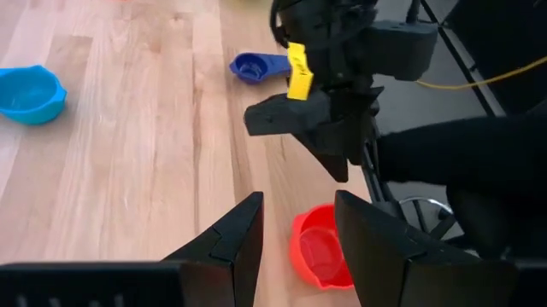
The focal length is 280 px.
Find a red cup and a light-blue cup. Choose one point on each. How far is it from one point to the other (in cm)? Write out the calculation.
Red cup: pixel (318, 260), depth ≈ 31.6 cm
Light-blue cup: pixel (32, 93), depth ≈ 32.7 cm
Offset across the image ≈ 39.1 cm
Depth offset = 32.7 − 31.6 = 1.1 cm
Distance = √(offset across the image² + depth offset²) = √(39.1² + 1.1²) = 39.1 cm
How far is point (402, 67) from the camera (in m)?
0.192
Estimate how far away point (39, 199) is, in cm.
28.3
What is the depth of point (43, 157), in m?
0.303
